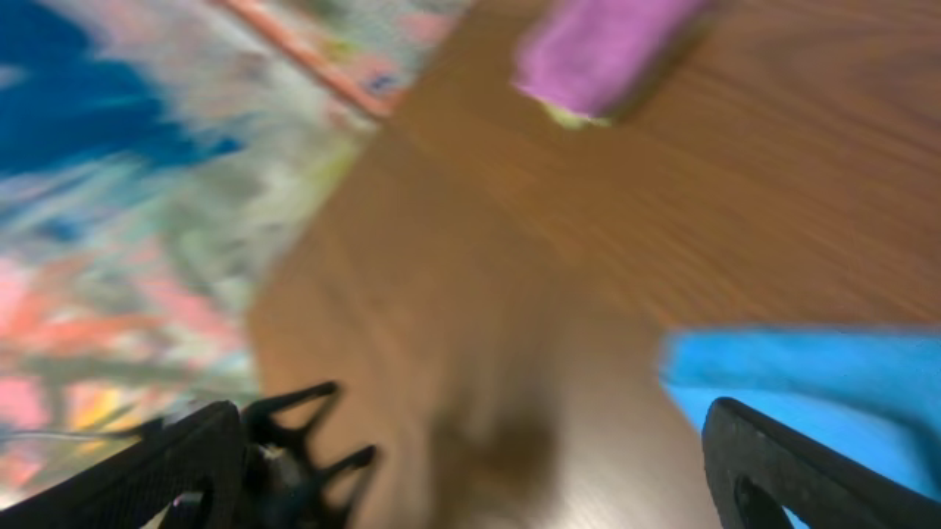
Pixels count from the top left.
Relative to the gripper, the blue cloth at pixel <844, 384> is on the right.
The approach-axis offset between the TCP and the blue cloth at pixel <844, 384> is 16.3 cm.
